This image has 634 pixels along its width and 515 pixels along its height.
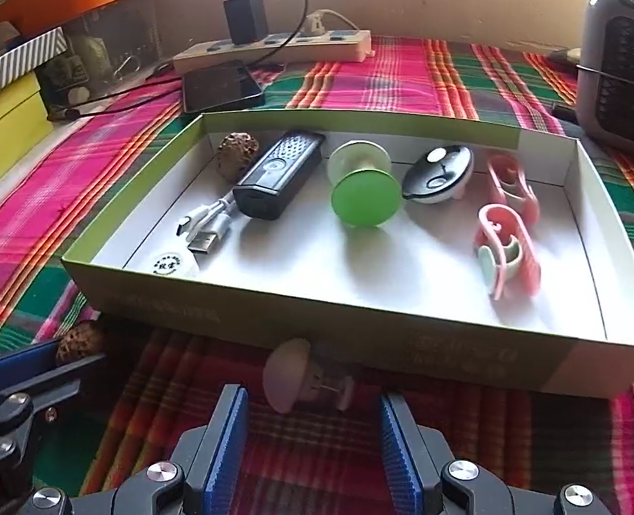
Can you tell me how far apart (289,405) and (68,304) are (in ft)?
0.47

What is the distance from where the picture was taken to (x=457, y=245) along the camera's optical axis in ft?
0.60

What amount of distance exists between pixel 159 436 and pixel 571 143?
0.26 m

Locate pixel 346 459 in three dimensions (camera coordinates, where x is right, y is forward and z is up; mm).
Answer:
(10, 118, -66)

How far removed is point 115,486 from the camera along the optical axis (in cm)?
11.3

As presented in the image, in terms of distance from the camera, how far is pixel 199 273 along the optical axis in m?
0.19

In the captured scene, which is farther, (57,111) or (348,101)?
(57,111)

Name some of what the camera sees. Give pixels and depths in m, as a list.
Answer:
- green spool [366,189]: 0.182 m
- pale mushroom-shaped knob [291,382]: 0.119 m
- phone [220,86]: 0.370 m
- power strip [272,47]: 0.429 m
- box [614,276]: 0.138 m

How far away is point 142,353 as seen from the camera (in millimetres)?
157

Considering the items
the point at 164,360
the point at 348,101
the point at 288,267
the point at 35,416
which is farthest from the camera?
the point at 348,101

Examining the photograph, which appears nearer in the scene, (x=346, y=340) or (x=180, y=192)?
(x=346, y=340)

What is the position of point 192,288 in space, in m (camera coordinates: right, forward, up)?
(-0.044, 0.134, -0.011)

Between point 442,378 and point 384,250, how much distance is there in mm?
70

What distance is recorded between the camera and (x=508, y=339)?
10.8 centimetres

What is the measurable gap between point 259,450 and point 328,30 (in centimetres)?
53.1

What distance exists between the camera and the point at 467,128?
8.23 inches

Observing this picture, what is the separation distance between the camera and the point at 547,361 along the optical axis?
110mm

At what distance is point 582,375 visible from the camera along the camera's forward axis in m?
0.11
